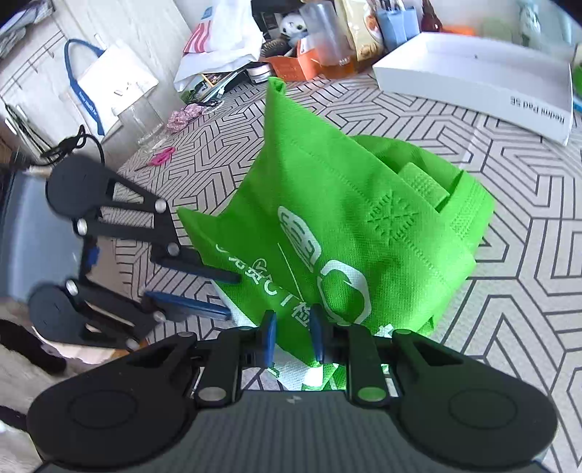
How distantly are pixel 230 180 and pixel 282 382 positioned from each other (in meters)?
0.244

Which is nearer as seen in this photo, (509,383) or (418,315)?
(509,383)

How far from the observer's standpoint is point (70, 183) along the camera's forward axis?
4.78 inches

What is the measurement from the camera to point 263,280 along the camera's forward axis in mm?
176

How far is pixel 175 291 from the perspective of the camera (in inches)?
9.50

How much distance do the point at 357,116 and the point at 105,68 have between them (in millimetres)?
902

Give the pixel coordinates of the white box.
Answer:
[473,76]

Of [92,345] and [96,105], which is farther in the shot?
[96,105]

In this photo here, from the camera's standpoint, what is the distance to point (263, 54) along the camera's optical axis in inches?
16.26

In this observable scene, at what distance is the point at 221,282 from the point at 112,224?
0.083 meters

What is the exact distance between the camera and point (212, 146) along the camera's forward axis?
400mm

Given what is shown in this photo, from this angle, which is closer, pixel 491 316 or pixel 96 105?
pixel 491 316

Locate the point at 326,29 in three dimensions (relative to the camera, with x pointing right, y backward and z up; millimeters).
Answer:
(54, -329, 357)

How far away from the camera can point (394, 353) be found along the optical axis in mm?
83

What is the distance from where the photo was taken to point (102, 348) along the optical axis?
138 mm

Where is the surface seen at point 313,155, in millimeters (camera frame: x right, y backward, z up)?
(11, -150, 55)

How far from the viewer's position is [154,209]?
14.9cm

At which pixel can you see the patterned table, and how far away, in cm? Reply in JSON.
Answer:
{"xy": [509, 255], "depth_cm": 14.5}

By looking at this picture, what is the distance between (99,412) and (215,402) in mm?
27
